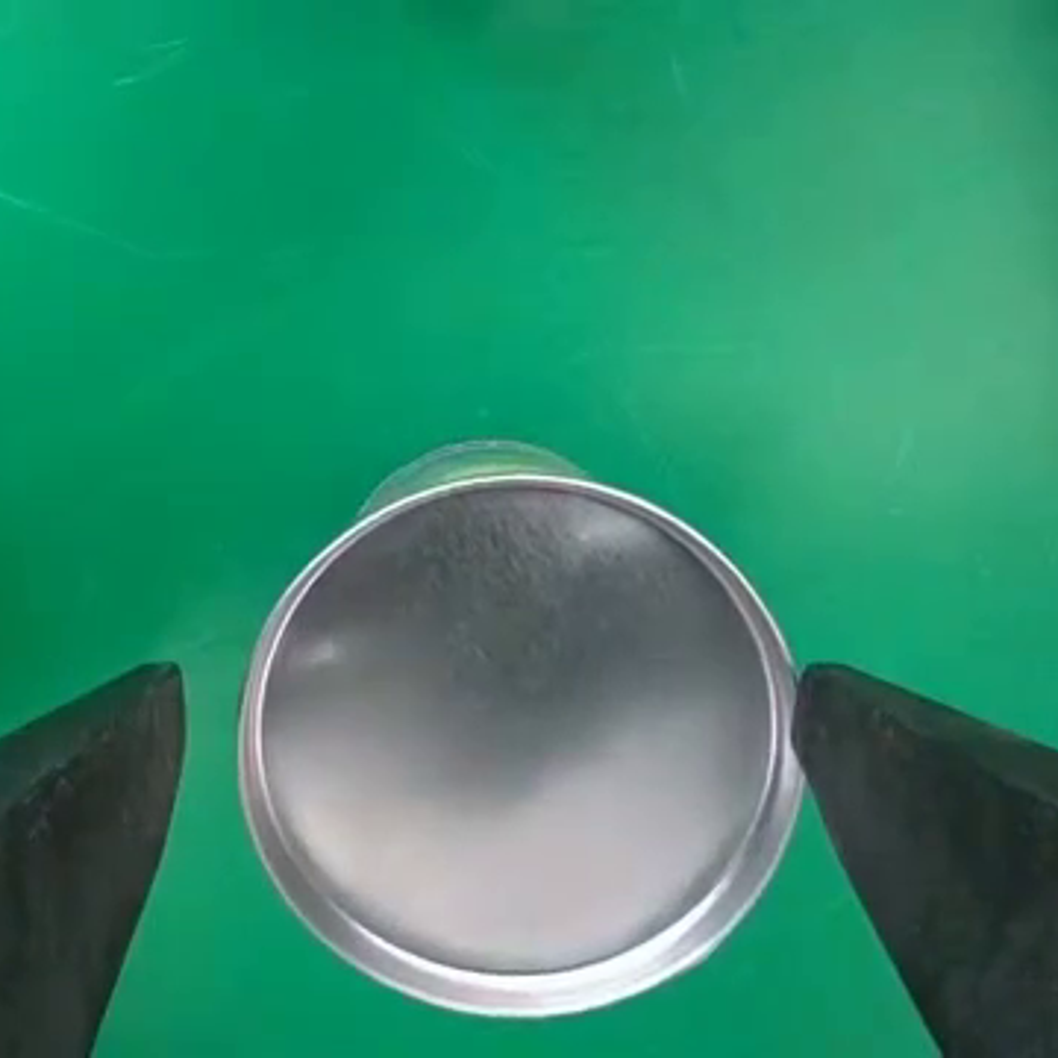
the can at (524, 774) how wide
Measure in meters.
0.072 m

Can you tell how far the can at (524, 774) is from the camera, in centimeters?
The can at (524, 774) sits about 12.3 cm away.

